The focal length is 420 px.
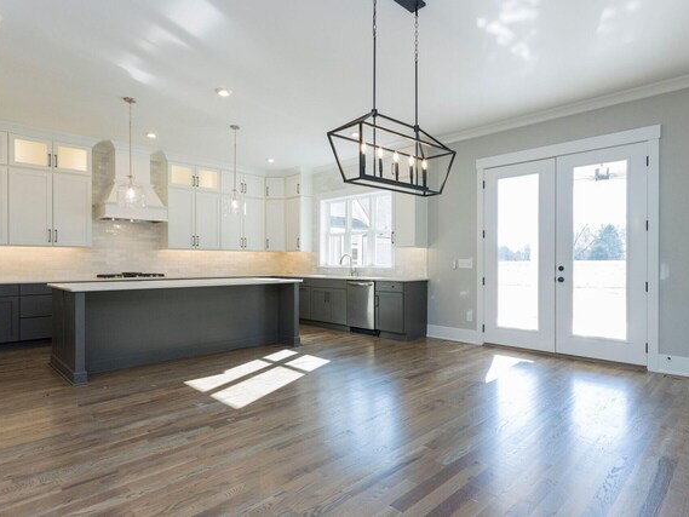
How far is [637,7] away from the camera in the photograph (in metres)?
2.99

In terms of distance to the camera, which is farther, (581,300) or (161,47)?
(581,300)

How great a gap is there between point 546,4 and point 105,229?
6392mm

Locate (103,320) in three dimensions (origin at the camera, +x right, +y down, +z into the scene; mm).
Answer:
(-2407, 616, 4208)

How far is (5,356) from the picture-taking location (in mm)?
4927

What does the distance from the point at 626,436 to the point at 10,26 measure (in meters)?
5.24

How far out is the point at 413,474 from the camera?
2.22 m

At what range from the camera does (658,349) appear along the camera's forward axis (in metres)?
4.26

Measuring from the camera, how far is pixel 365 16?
3.09 m

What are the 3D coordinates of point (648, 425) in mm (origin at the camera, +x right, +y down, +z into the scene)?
(2067, 1137, 2887)

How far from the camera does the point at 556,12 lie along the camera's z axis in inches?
120

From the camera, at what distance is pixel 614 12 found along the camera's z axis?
3.04 meters

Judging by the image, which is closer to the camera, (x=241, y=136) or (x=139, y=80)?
(x=139, y=80)

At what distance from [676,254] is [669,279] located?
0.81ft

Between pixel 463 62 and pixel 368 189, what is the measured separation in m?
3.28

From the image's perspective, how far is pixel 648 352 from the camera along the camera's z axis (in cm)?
432

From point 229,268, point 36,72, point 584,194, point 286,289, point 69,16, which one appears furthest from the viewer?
point 229,268

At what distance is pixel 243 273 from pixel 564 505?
7.01 m

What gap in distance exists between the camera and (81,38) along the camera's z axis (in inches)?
132

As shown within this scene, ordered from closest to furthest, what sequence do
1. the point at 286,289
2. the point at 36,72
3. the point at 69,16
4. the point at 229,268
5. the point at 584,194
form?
the point at 69,16 → the point at 36,72 → the point at 584,194 → the point at 286,289 → the point at 229,268

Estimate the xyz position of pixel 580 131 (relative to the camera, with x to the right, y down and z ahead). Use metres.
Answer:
(2.66, -1.43, 4.77)

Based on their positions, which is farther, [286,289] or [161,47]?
[286,289]

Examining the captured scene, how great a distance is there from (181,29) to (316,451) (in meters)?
3.19
